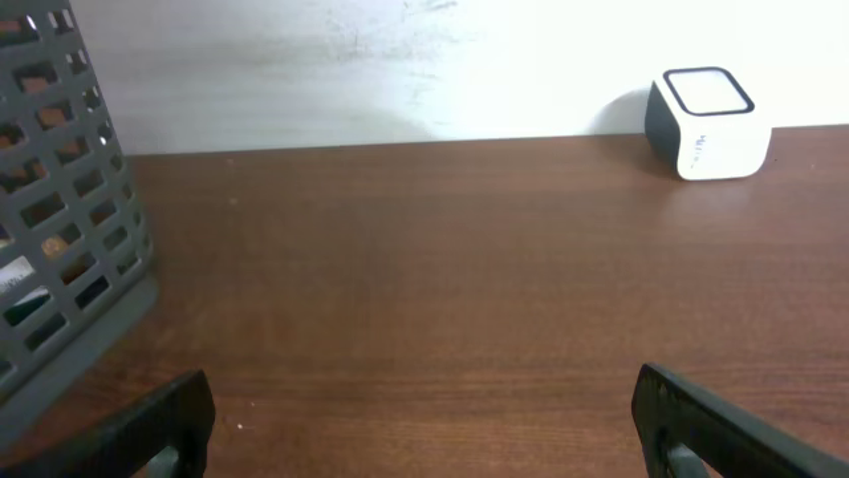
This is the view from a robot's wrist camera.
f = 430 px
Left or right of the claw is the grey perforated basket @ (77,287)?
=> Left.
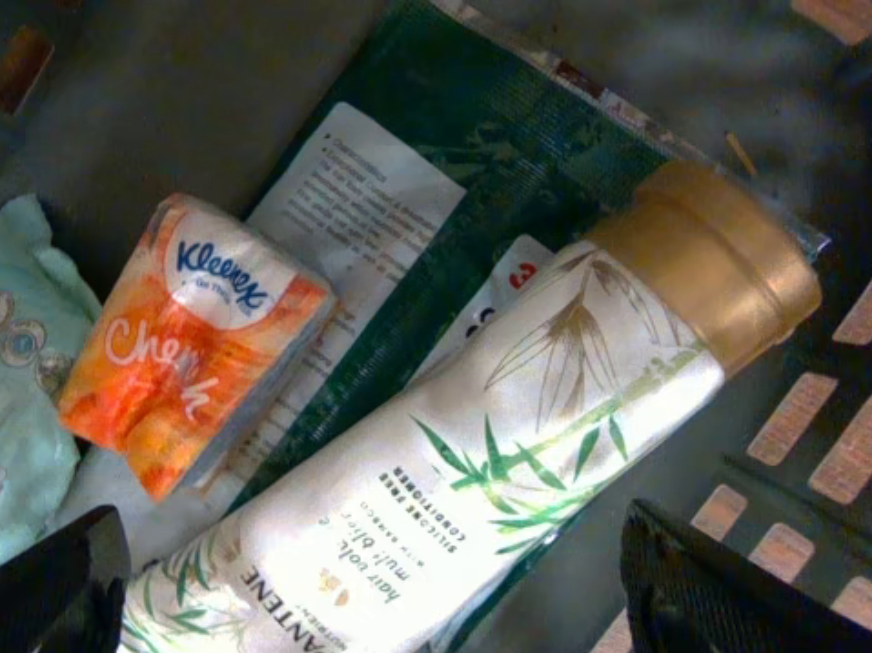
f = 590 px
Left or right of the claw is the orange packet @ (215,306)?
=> Left.
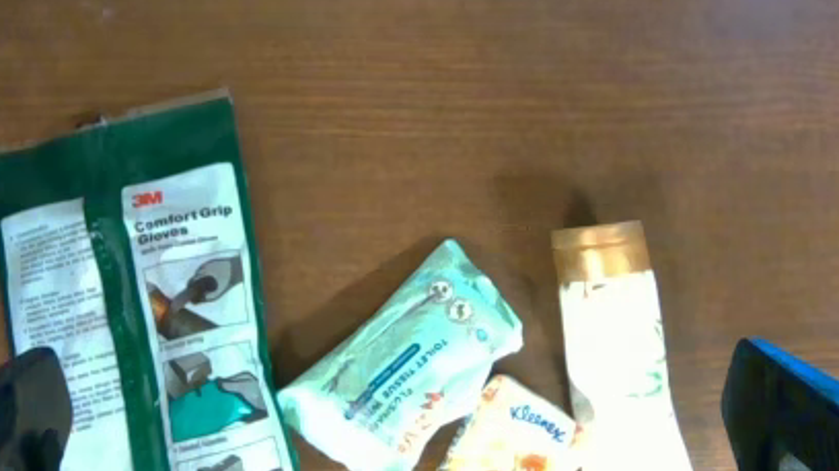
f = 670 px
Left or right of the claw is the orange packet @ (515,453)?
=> Right.
